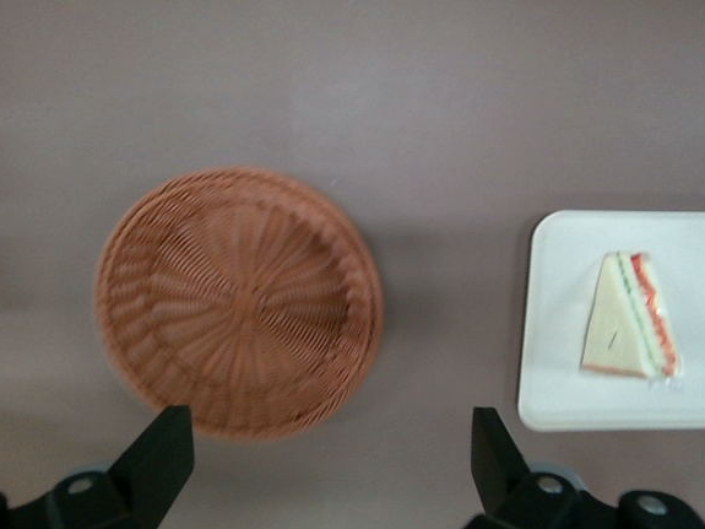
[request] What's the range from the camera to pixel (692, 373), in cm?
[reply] 56
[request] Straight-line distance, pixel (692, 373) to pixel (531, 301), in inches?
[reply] 9
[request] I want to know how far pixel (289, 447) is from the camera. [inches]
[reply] 23
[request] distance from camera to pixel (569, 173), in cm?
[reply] 51
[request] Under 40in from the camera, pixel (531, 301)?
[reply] yes
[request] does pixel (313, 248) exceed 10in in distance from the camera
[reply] yes
